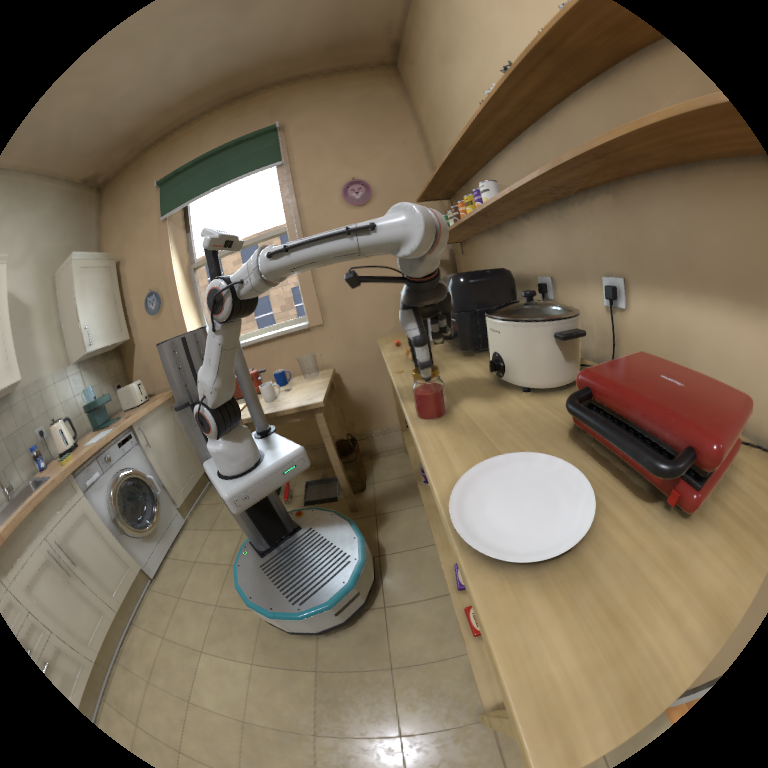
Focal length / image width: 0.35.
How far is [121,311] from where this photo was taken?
1399 millimetres

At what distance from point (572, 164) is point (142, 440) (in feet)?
7.905

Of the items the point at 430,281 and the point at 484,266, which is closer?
the point at 430,281

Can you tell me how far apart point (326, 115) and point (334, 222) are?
0.934m

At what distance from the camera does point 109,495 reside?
34.44 inches

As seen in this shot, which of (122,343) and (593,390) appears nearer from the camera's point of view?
(593,390)

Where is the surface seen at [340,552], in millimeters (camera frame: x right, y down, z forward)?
(-177, 687, 942)

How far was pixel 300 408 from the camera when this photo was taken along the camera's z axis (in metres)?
1.228

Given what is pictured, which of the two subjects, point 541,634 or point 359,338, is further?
point 359,338

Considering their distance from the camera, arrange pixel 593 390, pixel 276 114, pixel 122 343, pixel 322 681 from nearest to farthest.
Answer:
pixel 593 390
pixel 322 681
pixel 276 114
pixel 122 343

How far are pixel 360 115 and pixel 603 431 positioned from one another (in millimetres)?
2257

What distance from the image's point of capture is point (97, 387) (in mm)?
1302

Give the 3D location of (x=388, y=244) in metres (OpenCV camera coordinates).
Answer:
(0.007, -0.202, 0.355)

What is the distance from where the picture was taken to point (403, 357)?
44.94 inches

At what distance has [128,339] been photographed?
1.499 m

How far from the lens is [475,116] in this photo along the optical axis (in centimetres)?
50.0

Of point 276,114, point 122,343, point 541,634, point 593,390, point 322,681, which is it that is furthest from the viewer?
point 122,343

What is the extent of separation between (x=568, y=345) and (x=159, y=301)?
8.049 ft

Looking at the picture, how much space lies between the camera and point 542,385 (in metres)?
0.564

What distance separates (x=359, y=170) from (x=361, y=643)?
255.8 cm

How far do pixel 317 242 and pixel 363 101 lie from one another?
2017mm

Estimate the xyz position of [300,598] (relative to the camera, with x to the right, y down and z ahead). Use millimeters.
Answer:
(-307, 789, 737)

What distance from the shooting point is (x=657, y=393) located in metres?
0.237
